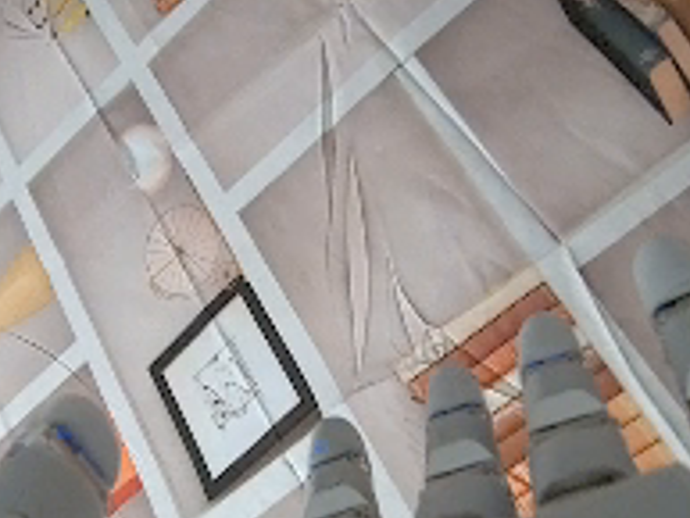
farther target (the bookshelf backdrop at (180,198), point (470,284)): bookshelf backdrop at (180,198)
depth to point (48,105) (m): 0.652
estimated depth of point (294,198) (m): 0.548
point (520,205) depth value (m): 0.497
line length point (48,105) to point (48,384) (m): 0.216
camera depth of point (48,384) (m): 0.588
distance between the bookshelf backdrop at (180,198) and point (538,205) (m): 0.252
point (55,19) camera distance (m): 0.669
